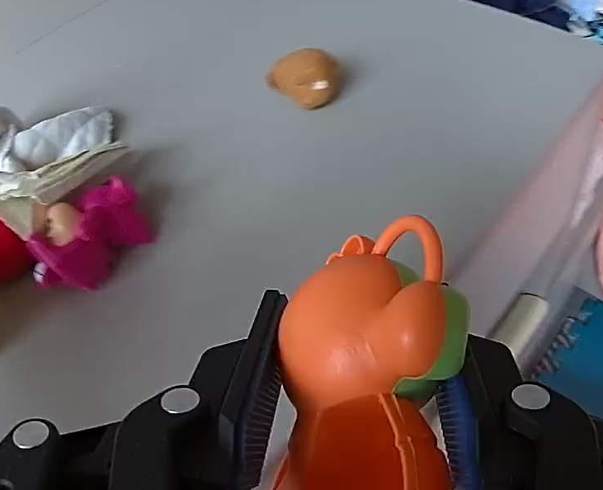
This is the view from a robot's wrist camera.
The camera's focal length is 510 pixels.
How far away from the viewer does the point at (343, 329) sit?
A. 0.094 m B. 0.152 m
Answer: A
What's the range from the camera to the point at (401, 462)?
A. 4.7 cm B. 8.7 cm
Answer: B
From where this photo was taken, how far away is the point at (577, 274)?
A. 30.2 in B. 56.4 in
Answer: A
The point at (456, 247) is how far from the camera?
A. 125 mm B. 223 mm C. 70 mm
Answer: B
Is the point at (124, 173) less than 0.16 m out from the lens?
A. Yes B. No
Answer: B
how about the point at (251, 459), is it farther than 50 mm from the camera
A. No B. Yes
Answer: B
